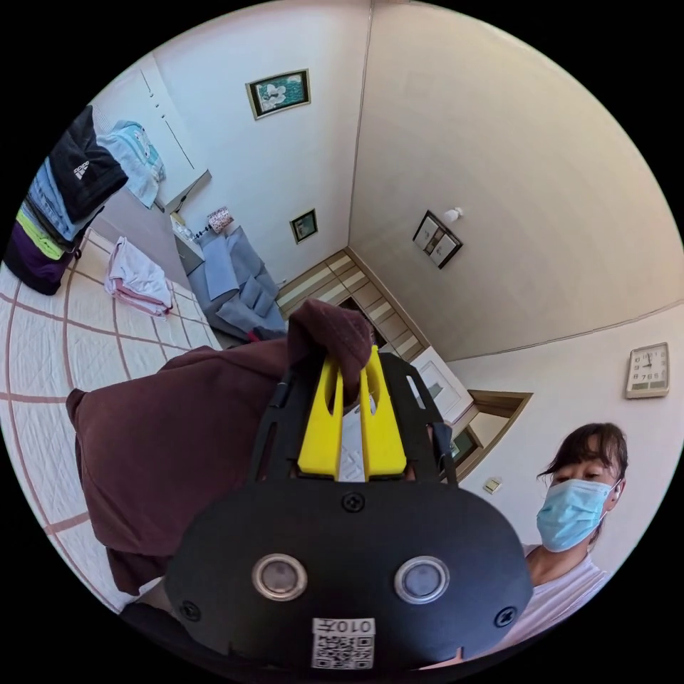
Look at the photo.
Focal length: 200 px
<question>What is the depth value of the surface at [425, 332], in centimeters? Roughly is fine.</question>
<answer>around 433 cm</answer>
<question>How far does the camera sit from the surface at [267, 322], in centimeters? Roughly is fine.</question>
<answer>around 385 cm</answer>
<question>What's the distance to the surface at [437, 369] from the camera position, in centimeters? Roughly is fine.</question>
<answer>around 253 cm</answer>
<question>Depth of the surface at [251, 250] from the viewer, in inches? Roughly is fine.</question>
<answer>around 105 in</answer>
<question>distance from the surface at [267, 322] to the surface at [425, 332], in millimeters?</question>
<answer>around 3430 mm</answer>
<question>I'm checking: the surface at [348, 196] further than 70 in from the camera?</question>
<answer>yes</answer>
